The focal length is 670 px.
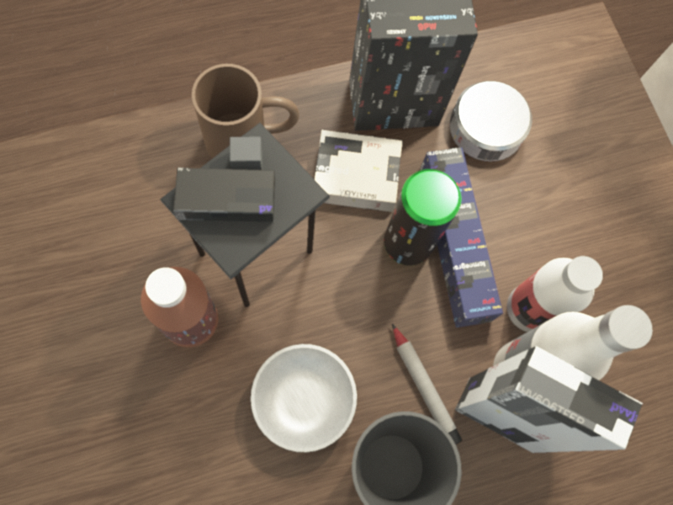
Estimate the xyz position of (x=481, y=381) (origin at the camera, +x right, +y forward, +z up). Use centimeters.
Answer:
(13.1, 60.8, -11.7)

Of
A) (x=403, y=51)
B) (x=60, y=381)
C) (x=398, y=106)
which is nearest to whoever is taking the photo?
(x=403, y=51)

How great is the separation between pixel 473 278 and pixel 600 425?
21.7 centimetres

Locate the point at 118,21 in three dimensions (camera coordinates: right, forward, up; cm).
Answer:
(-59.6, 183.4, 63.1)

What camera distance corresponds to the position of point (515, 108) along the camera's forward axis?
0.729m

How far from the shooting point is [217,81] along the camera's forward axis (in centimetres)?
67.5

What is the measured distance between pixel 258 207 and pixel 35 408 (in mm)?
313

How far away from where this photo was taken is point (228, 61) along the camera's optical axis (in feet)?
5.962

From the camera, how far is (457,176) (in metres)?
0.693

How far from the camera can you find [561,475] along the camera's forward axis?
65.2cm

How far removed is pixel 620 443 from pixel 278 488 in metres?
0.314

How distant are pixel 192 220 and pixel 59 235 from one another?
0.227 m

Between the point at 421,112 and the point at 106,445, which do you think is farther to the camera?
the point at 421,112

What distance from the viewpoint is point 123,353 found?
662mm

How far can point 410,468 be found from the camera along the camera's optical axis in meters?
0.642

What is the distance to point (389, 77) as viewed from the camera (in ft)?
2.128

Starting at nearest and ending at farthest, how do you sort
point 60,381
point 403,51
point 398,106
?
point 403,51
point 60,381
point 398,106

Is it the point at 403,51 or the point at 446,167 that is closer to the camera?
the point at 403,51

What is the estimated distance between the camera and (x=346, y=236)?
0.712 m

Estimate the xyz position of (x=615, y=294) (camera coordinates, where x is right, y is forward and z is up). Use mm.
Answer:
(295, 710, -44)

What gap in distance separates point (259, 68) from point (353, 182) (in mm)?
1214

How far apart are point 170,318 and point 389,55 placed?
30.5cm
